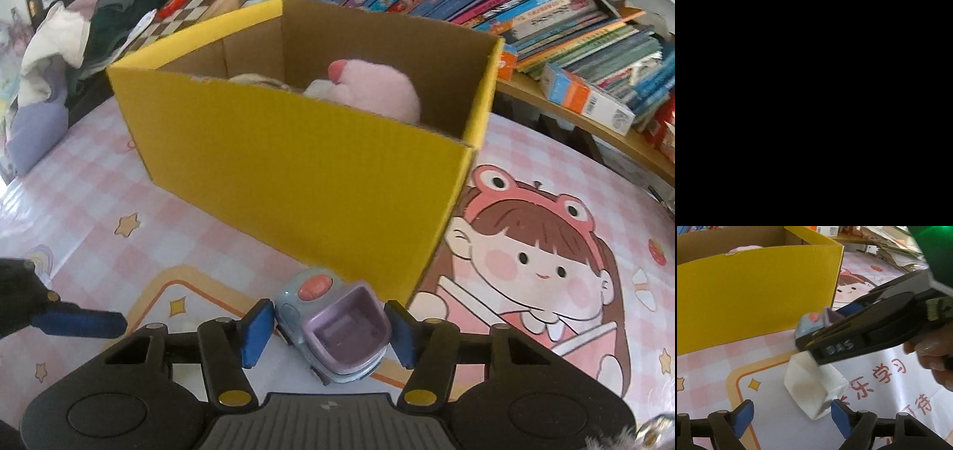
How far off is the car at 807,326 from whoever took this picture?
Depth: 20.6 cm.
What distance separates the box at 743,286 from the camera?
Depth: 17.2 cm.
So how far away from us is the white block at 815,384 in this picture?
14.0 cm or so.
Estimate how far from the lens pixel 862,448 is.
Around 6.2 cm.
